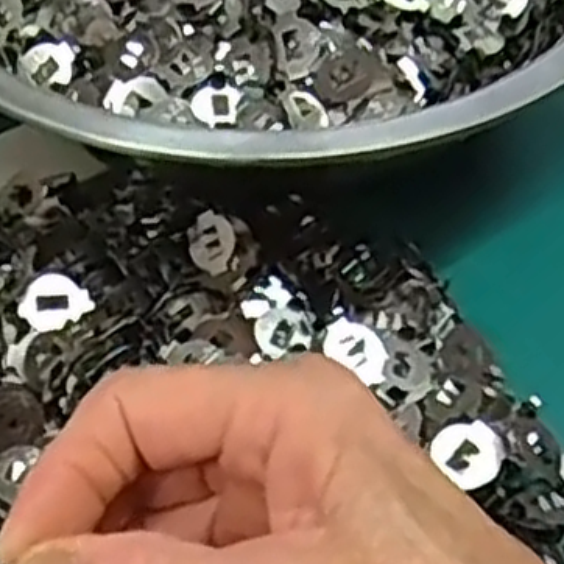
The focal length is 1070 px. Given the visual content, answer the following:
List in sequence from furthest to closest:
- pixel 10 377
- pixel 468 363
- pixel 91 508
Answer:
pixel 468 363 > pixel 10 377 > pixel 91 508

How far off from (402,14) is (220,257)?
0.096 meters

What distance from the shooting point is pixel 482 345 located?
1.071ft

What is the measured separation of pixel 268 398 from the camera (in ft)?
0.690

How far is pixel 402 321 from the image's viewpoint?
0.316 meters

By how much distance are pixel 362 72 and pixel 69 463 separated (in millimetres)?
163

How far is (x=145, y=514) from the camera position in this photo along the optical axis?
0.240m

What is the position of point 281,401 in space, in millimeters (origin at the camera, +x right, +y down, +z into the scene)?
(0, 23, 209)

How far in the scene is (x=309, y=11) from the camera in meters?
0.328

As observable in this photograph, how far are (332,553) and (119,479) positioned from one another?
50 millimetres

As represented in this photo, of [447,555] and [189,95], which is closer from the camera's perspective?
[447,555]

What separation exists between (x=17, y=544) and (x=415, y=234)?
0.624ft

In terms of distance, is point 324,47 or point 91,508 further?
point 324,47

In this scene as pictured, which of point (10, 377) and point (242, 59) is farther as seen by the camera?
point (242, 59)

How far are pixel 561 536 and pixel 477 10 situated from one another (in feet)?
0.544

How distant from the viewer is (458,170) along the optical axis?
1.197 feet

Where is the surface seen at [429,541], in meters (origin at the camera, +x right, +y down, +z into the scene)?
(0.026, 0.046, 0.192)

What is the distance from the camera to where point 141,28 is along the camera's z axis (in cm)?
32.6

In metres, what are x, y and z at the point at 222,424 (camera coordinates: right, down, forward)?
(-0.012, 0.028, 0.212)

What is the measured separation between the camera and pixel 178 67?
320 millimetres

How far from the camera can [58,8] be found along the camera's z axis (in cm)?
35.0

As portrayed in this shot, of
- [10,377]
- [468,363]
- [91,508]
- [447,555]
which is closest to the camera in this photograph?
[447,555]

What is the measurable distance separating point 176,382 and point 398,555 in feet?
0.187
